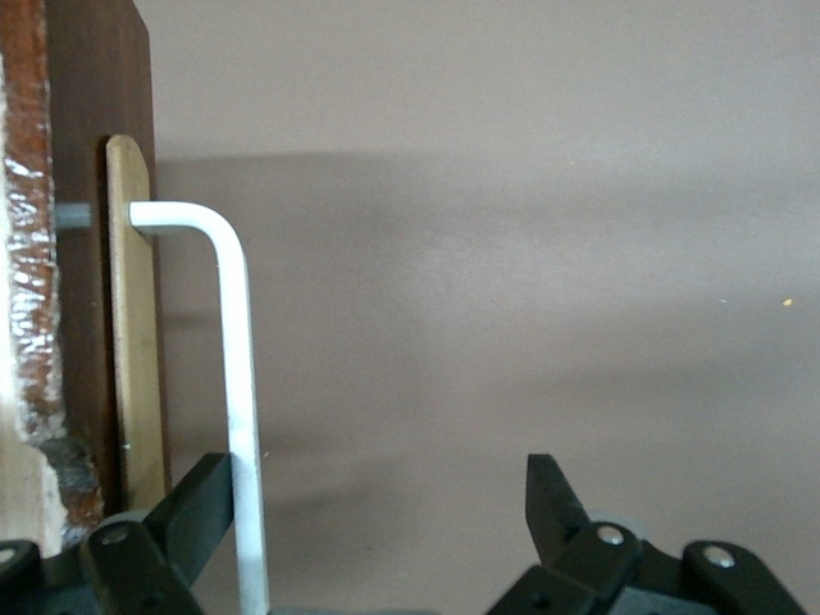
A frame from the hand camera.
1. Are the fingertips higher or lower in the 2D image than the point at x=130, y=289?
lower
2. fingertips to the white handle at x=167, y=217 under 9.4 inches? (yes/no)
yes
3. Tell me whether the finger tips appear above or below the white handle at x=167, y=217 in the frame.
below
